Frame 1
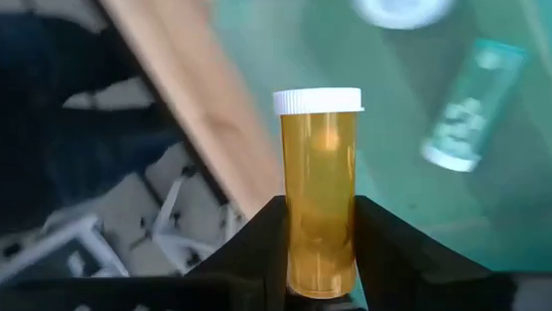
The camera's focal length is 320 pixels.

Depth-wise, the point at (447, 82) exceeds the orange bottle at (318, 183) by 84 millimeters.
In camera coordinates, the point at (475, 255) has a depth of 204 millimeters.
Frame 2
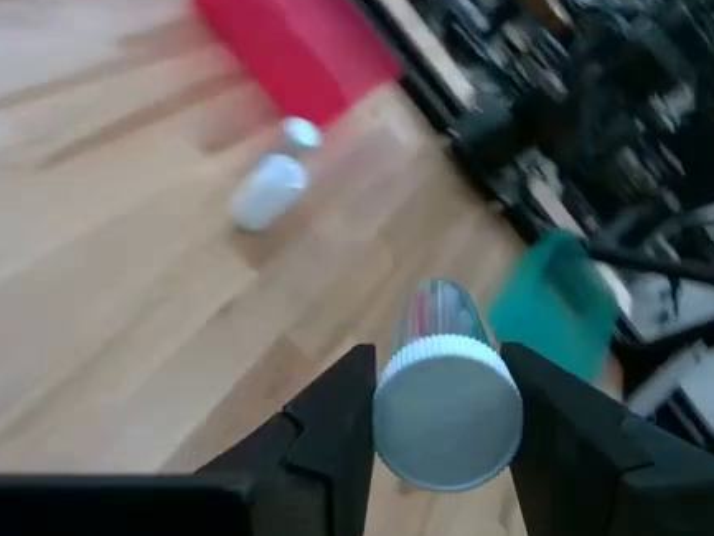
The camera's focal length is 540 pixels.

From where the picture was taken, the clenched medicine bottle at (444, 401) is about 84 millimeters away.
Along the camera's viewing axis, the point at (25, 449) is 279 millimeters out.
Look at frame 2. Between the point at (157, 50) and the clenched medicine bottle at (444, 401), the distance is 455 millimeters.
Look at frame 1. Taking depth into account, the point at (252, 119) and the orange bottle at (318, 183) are 173 millimeters apart.
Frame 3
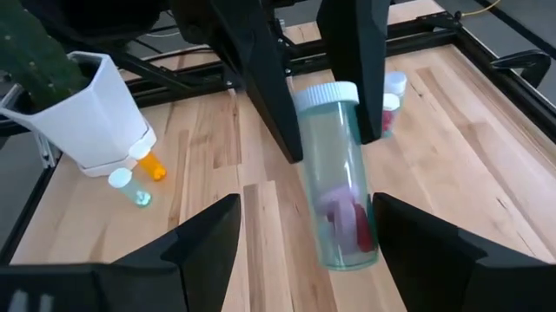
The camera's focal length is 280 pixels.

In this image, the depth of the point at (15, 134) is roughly 533 millimeters.
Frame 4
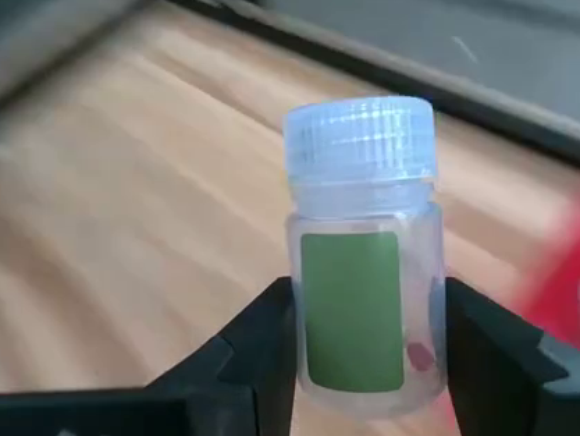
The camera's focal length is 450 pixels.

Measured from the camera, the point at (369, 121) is 85 millimeters away.
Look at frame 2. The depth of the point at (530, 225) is 708 millimeters.
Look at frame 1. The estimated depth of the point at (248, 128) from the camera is 261 millimeters.
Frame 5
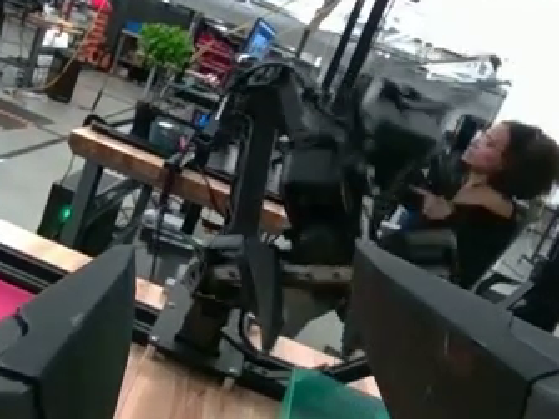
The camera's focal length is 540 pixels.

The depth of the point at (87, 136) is 1719 millimeters.
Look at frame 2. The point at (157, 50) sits 452 millimeters from the camera.
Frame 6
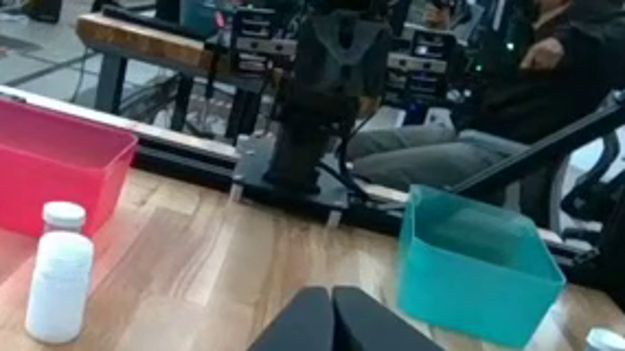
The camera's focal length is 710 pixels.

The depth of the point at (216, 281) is 562 millimeters.
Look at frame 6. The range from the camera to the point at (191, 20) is 1980 millimeters.
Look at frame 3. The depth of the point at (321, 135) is 101 millimeters.
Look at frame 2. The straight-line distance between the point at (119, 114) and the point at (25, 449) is 238 millimeters.
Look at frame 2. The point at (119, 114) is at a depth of 402 millimeters.
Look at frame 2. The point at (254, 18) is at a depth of 474 millimeters.
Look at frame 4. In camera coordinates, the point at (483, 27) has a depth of 477 millimeters.
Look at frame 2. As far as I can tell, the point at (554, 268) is 686 millimeters from the camera.
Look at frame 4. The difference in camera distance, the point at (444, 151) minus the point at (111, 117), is -178 millimeters.
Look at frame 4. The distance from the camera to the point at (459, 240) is 331 millimeters.
